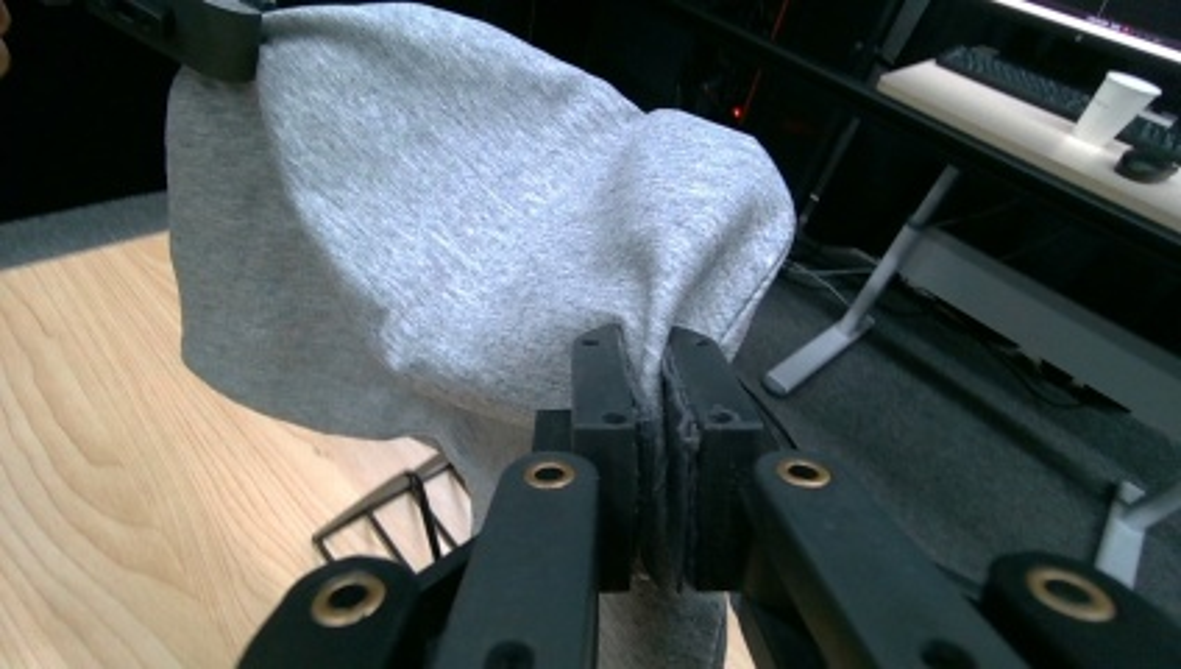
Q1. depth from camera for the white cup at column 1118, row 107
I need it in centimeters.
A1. 95.1 cm.

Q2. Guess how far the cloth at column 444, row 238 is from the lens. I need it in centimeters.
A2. 16.8 cm.

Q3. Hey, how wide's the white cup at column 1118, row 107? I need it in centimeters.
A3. 6.7 cm.

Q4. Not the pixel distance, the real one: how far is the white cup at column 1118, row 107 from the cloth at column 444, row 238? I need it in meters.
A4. 1.221 m.

